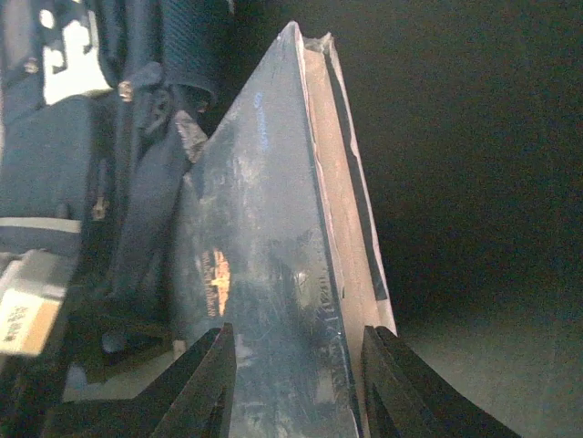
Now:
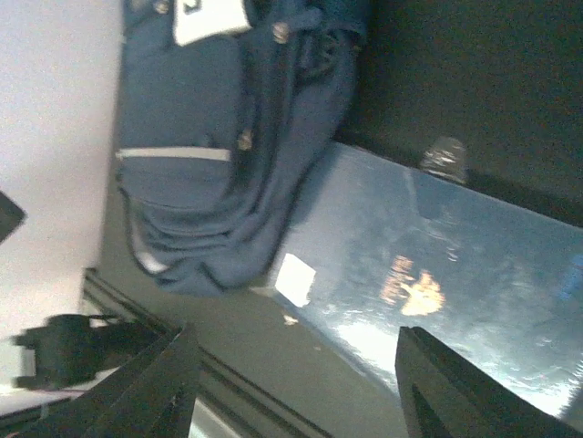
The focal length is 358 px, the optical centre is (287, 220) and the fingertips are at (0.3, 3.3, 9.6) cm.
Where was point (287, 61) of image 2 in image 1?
[133, 120]
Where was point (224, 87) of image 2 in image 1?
[78, 152]
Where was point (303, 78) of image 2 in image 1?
[145, 137]
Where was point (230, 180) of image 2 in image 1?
[82, 252]
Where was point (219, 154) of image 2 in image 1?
[72, 226]
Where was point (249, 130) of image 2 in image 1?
[101, 198]
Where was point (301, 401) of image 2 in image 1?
out of view
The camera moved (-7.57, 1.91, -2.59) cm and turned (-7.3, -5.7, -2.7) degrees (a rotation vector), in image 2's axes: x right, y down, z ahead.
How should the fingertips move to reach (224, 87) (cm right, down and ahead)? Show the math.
Match in image 1: (78, 152)
Lens distortion: small
With the camera's turn undone = (78, 152) rotated by (7.3, 5.7, 2.7) degrees = (122, 99)
Parallax in x = 122 − 224 = -102 px
Pixels from centre = 122 − 287 = -165 px
Depth = (focal length × move right − pixels from centre × move ahead) ÷ parallax = (358 × (-7.57) − (-165) × (-2.59)) ÷ (-102) = (-2710.06 − 427.35) ÷ (-102) = -3137.41 ÷ (-102) = 30.8 cm
Right of the camera = (x − centre x) × depth ÷ focal length = (224 − 287) × 30.8 ÷ 358 = -5.4 cm
Down from the camera = (y − centre y) × depth ÷ focal length = (87 − 220) × 30.8 ÷ 358 = -11.4 cm
From the fingertips = (right, down, depth) − fingertips = (-5.4, -11.4, 30.8) − (0.3, 3.3, 9.6) = (-5.7, -14.7, 21.2) cm
Between the fingers? no
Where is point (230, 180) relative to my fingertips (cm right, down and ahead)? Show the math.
Match in image 1: (82, 252)
Lens distortion: small
With the camera's turn undone = (82, 252) rotated by (7.3, 5.7, 2.7) degrees = (127, 197)
Parallax in x = 127 − 230 = -103 px
Pixels from centre = 127 − 287 = -160 px
Depth = (focal length × move right − pixels from centre × move ahead) ÷ parallax = (358 × (-7.57) − (-160) × (-2.59)) ÷ (-103) = (-2710.06 − 414.4) ÷ (-103) = -3124.46 ÷ (-103) = 30.3 cm
Right of the camera = (x − centre x) × depth ÷ focal length = (230 − 287) × 30.3 ÷ 358 = -4.8 cm
Down from the camera = (y − centre y) × depth ÷ focal length = (180 − 220) × 30.3 ÷ 358 = -3.4 cm
From the fingertips = (right, down, depth) − fingertips = (-4.8, -3.4, 30.3) − (0.3, 3.3, 9.6) = (-5.1, -6.7, 20.7) cm
Between the fingers? no
